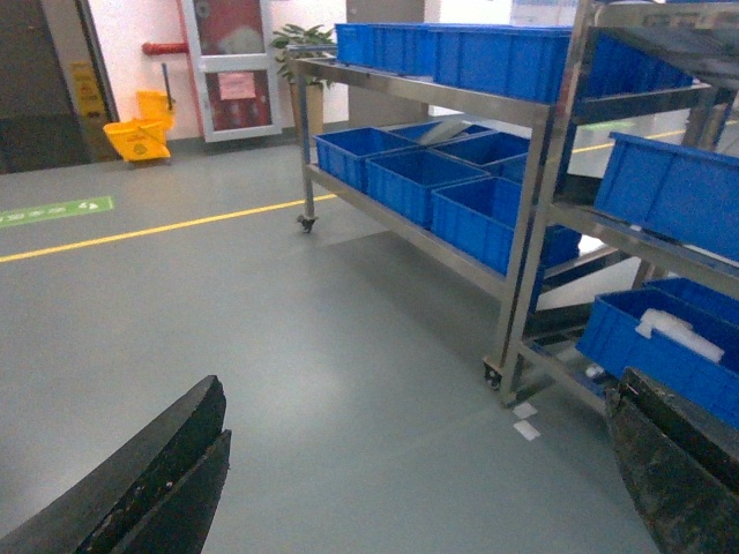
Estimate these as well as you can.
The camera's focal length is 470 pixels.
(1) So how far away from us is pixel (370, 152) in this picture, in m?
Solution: 2.42 m from the camera.
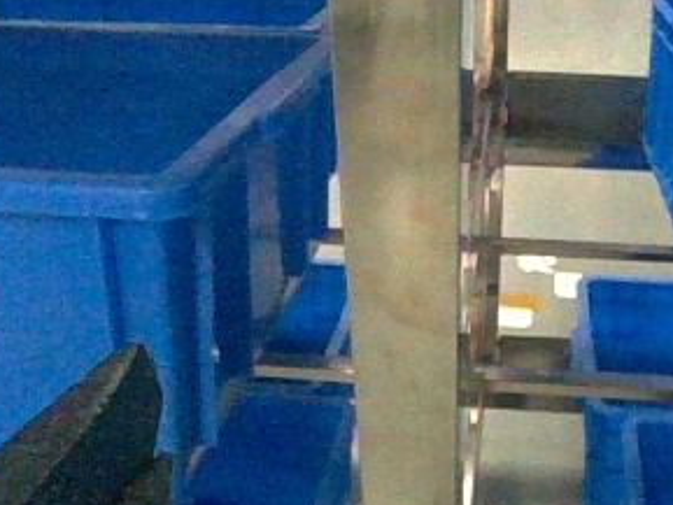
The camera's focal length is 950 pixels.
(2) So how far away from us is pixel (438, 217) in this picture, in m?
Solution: 0.29 m from the camera.
